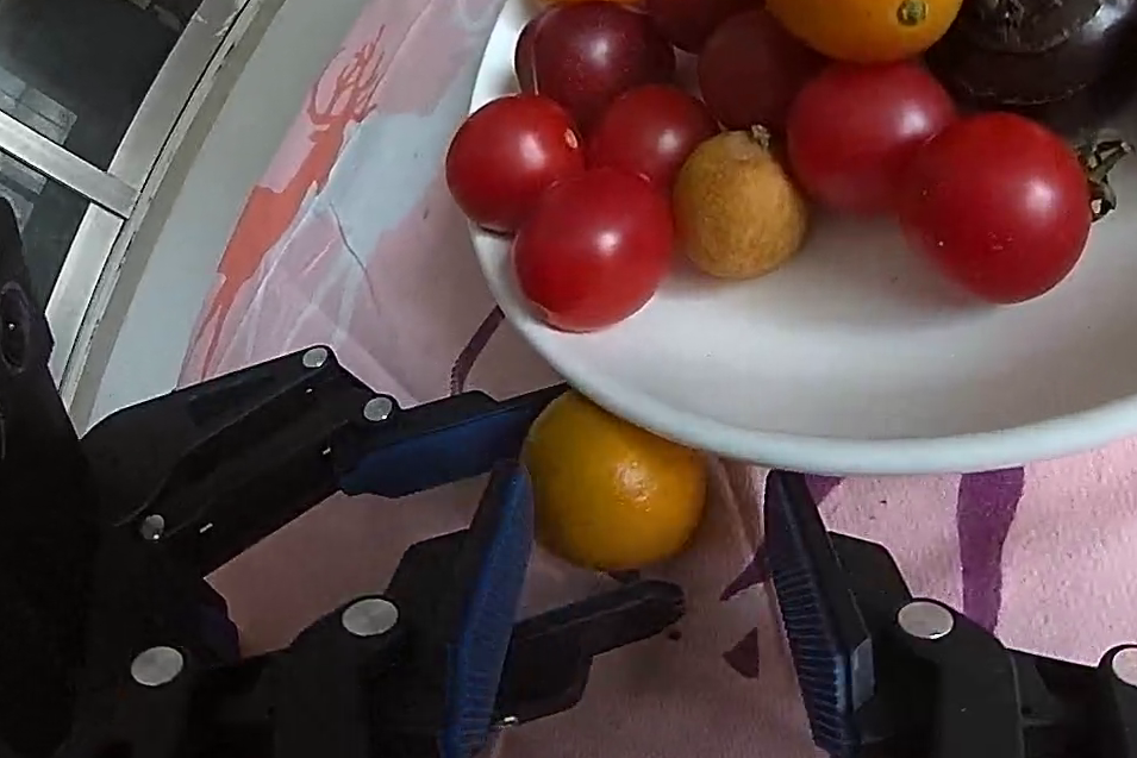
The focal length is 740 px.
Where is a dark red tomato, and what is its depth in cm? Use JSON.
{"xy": [593, 250], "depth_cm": 13.3}
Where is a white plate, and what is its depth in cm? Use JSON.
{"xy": [844, 363], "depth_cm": 12.2}
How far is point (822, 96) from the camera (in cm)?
12.4
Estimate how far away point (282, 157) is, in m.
0.387
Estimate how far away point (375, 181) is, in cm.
30.0
